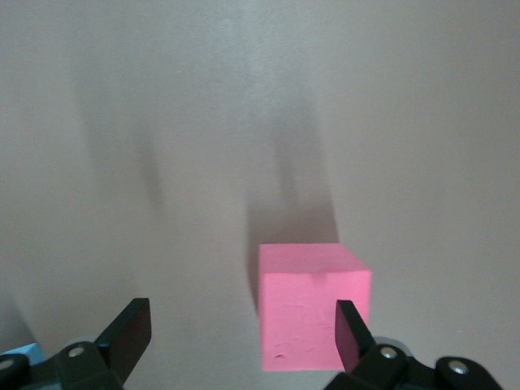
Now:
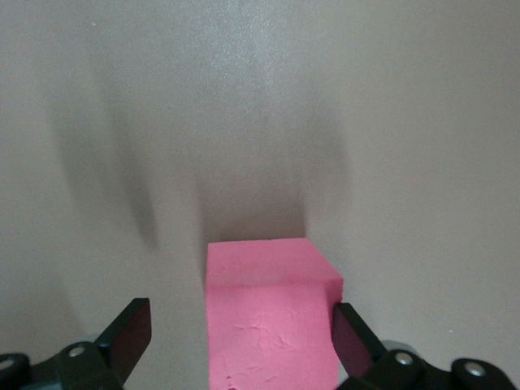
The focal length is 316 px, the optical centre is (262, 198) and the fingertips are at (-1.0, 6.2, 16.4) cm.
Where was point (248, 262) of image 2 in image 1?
[294, 257]
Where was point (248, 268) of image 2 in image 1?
[295, 261]
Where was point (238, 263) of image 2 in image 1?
[286, 258]
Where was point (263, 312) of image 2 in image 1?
[306, 294]
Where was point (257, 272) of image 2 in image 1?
[302, 264]
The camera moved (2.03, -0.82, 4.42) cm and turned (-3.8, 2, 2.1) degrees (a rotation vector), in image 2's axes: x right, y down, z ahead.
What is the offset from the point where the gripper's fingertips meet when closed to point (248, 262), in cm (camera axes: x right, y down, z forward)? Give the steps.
Same point in image 1: (294, 257)
Lens distortion: small
With the camera's turn undone = (294, 257) rotated by (3.8, -2, -2.1) degrees = (284, 234)
Disparity in x = 284 - 248 = 36 px
Pixels from centre = 284 - 262 = 22 px
Depth = (focal length · move right - pixels from centre · move ahead) / disparity = (316 · 2.03 - 22 · 4.42) / 36 = (641.48 - 97.24) / 36 = 544.24 / 36 = 15.1 cm
Right of the camera = (x - centre x) · depth / focal length = (248 - 262) · 15.1 / 316 = -0.7 cm
Down from the camera = (y - centre y) · depth / focal length = (262 - 198) · 15.1 / 316 = 3.1 cm
From the fingertips = (right, down, depth) - fingertips = (-0.7, 3.1, 15.1) - (-1.0, 6.2, 16.4) = (0.3, -3.1, -1.3) cm
Between the fingers? no
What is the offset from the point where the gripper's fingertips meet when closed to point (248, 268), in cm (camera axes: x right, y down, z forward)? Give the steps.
Same point in image 1: (295, 261)
Lens distortion: small
With the camera's turn undone = (295, 261) rotated by (3.8, -2, -2.1) degrees = (285, 238)
Disparity in x = 285 - 248 = 37 px
Pixels from centre = 285 - 262 = 23 px
Depth = (focal length · move right - pixels from centre · move ahead) / disparity = (316 · 2.03 - 23 · 4.42) / 37 = (641.48 - 101.66) / 37 = 539.82 / 37 = 14.6 cm
Right of the camera = (x - centre x) · depth / focal length = (248 - 262) · 14.6 / 316 = -0.6 cm
Down from the camera = (y - centre y) · depth / focal length = (268 - 198) · 14.6 / 316 = 3.2 cm
From the fingertips = (right, down, depth) - fingertips = (-0.6, 3.2, 14.6) - (-1.0, 6.2, 16.4) = (0.4, -3.0, -1.8) cm
Between the fingers? no
